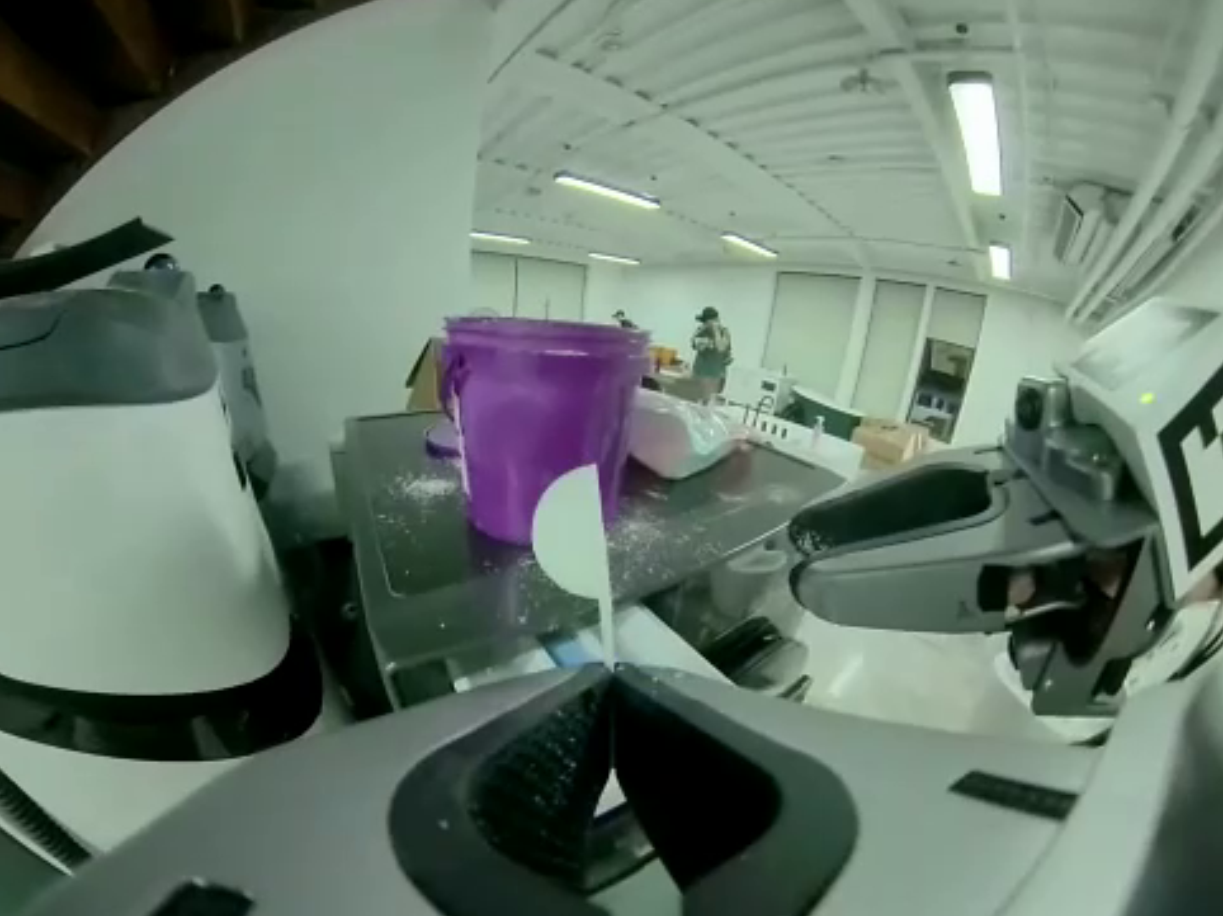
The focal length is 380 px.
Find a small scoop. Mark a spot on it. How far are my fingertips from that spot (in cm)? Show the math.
Where the fingertips would meet: at (630, 651), depth ≈ 11.0 cm
Small scoop: at (574, 536), depth ≈ 12.8 cm
Ahead = object depth - fingertip depth = 12.8 - 11.0 = 1.8 cm
Right of the fingertips ≈ -1.8 cm
Down from the fingertips ≈ -3.3 cm
Total distance = sqrt(ahead^2 + right^2 + down^2) = sqrt(1.8^2 + (-1.8)^2 + (-3.3)^2) = 4.2 cm
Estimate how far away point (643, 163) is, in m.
2.914
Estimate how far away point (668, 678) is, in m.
0.101
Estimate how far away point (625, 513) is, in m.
0.360
